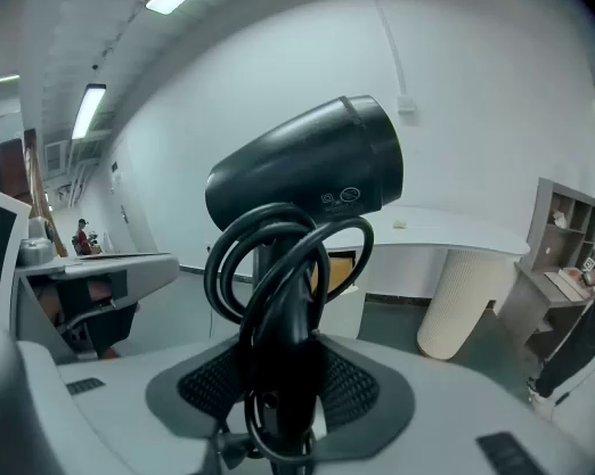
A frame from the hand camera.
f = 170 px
Prompt: Estimate depth: the point at (x=128, y=187).
Response: The point at (x=128, y=187) sits about 178.0cm away.

Prompt: Range to the point at (x=420, y=196)?
Response: I'd say 90.2cm.

Prompt: I'd like the distance from the camera to the point at (x=159, y=240).
Response: That's 191.8cm.

